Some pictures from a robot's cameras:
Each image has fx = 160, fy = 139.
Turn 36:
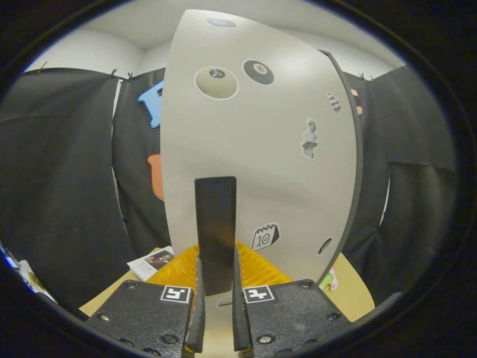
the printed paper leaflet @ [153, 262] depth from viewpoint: 0.548 m
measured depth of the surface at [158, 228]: 0.853 m
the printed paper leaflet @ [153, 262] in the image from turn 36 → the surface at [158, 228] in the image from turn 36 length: 0.335 m
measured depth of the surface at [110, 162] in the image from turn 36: 0.790 m
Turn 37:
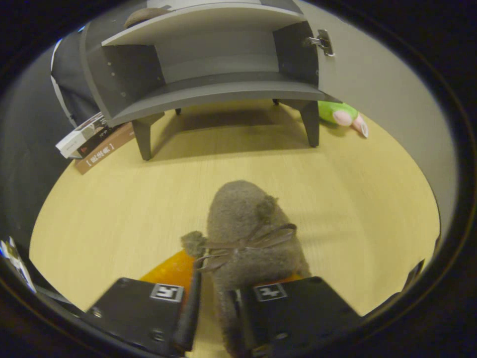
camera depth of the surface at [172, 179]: 0.264 m
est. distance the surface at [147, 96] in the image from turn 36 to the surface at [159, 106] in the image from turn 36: 0.156 m
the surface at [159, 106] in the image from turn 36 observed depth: 0.846 m
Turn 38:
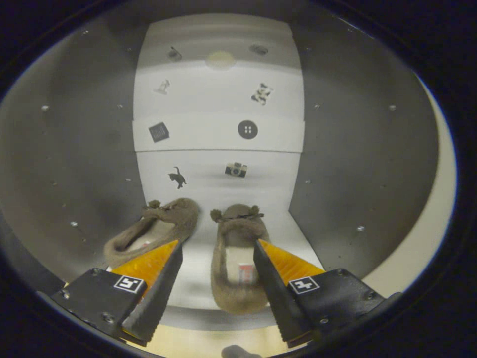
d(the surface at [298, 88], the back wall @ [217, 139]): 0.201 m
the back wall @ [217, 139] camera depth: 0.286 m
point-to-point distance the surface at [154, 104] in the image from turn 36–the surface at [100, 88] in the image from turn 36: 0.492 m
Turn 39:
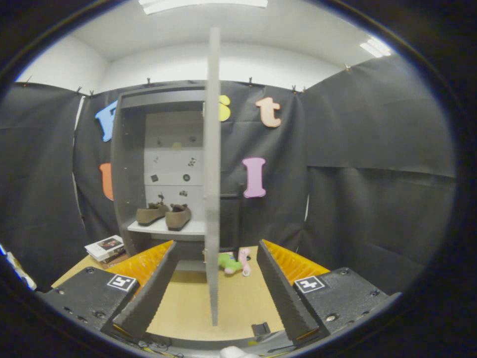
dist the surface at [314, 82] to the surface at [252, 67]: 0.639 m
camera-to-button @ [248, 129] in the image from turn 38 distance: 0.284 m
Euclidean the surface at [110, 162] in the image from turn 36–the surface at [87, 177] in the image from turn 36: 0.199 m
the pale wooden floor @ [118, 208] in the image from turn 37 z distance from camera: 0.218 m
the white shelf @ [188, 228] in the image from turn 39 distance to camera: 0.579 m
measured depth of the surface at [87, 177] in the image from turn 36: 0.644 m
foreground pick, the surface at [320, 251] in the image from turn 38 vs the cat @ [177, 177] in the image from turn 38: The surface at [320, 251] in the image from turn 38
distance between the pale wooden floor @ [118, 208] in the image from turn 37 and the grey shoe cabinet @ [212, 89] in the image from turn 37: 0.275 m
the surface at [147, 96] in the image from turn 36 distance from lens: 0.836 m
